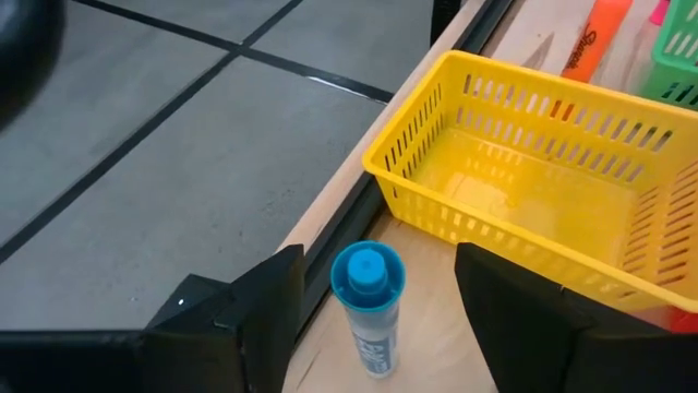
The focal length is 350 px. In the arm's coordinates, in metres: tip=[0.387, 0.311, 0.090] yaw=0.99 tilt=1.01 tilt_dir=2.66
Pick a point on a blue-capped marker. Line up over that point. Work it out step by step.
Blue-capped marker: pixel (366, 306)
Where the gripper would land: (400, 345)
Gap right in the image ≈ -0.004 m
Gap up in the image ≈ -0.019 m (measured parallel to the ground, though from here the point appears above the landing spot)
Image right, in the arm's axes = (cos(yaw), sin(yaw)) = (cos(0.99), sin(0.99)) = (0.549, 0.836)
Image up, in the arm's axes = (-sin(yaw), cos(yaw)) = (-0.836, 0.549)
Move = gap right · image right + gap up · image up = -0.004 · (0.549, 0.836) + (-0.019) · (-0.836, 0.549) = (0.014, -0.014) m
Goal = tip + move = (0.387, 0.311) + (0.014, -0.014) = (0.401, 0.297) m
Length of the move = √(0.014² + (-0.014)²) = 0.01980 m
Lined up before the move (within 0.02 m)? 0.01980 < 0.02, so yes
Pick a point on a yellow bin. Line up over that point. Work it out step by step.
Yellow bin: pixel (524, 179)
Where the gripper would land: (400, 345)
Gap right in the image ≈ 0.090 m
Gap up in the image ≈ 0.098 m
Image right, in the arm's axes = (cos(yaw), sin(yaw)) = (cos(0.99), sin(0.99)) = (0.549, 0.836)
Image up, in the arm's axes = (-sin(yaw), cos(yaw)) = (-0.836, 0.549)
Move = gap right · image right + gap up · image up = 0.090 · (0.549, 0.836) + 0.098 · (-0.836, 0.549) = (-0.033, 0.129) m
Goal = tip + move = (0.387, 0.311) + (-0.033, 0.129) = (0.354, 0.440) m
Length of the move = √((-0.033)² + 0.129²) = 0.133 m
Lined up before the move (within 0.02 m)? 0.133 ≥ 0.02, so no
